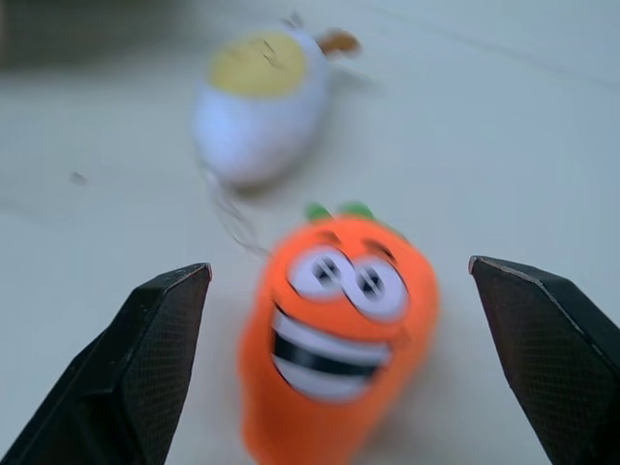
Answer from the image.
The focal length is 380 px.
### Estimate how far from the lens the spot at pixel (512, 337) is. (Unit: centimetres) A rough figure will do.
8

### What's the depth of the carrot plush seen at (334, 325) in this frame (centimetres)? A rough figure will do.
12

### Depth of the spot at pixel (596, 421) from the viewer (centimetres)? A rough figure will do.
6

### What's the range from the camera to the spot at pixel (139, 383) (centimetres)? A rough figure will do.
6

